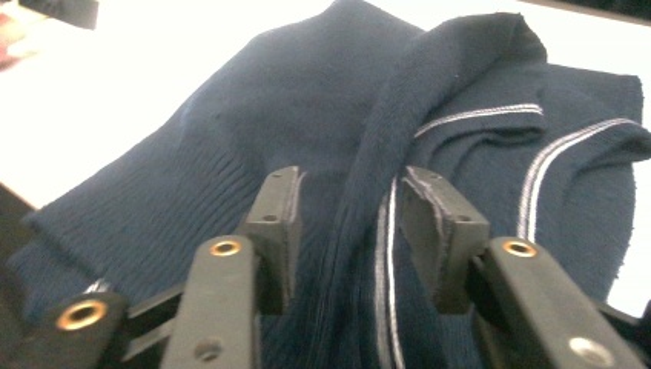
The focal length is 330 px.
The spot at pixel [94, 259] lies at roughly 13.6 cm from the camera.
The dark sweater near [307, 100] sits 20.6 cm from the camera.
Of the spot at pixel [218, 200] and the spot at pixel [516, 274], nearest the camera position is the spot at pixel [516, 274].
Of the two, the spot at pixel [295, 160] and the spot at pixel [473, 285], the farther is the spot at pixel [295, 160].
The range from the camera to the spot at pixel [264, 159] is 17.7 cm.
The distance separating the spot at pixel [264, 159] and the dark sweater near [307, 100] is roughly 5.2 cm.
The straight-line distance between the spot at pixel [473, 285] and the spot at pixel [295, 160] is 12.0 cm.
The distance separating the spot at pixel [94, 259] and the spot at pixel [634, 286] is roughly 24.5 cm.
